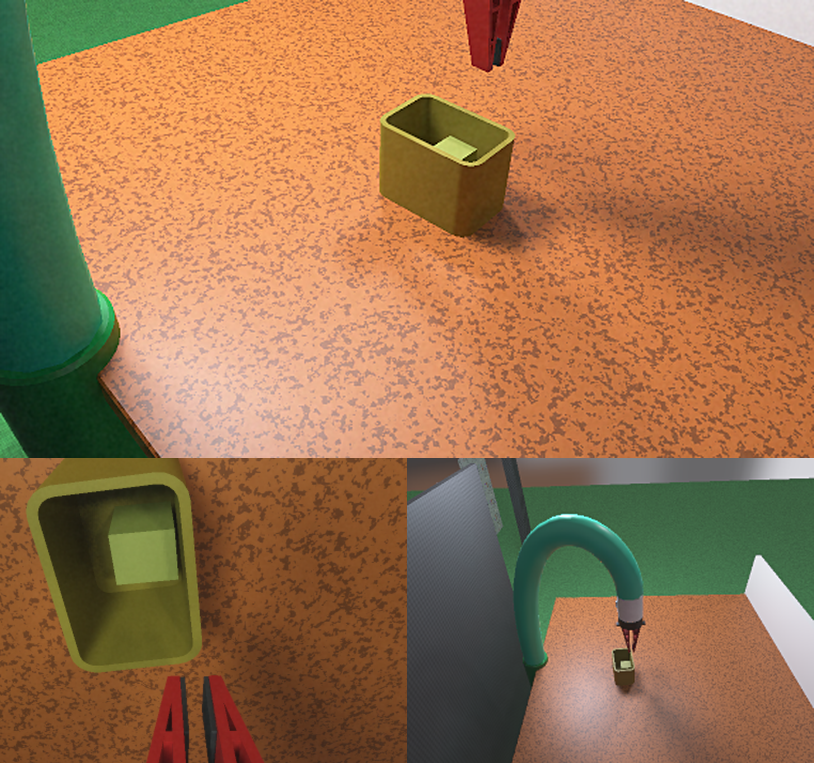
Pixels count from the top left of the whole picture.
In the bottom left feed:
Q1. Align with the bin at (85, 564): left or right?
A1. left

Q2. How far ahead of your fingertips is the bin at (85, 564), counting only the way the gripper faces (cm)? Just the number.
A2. 10.6

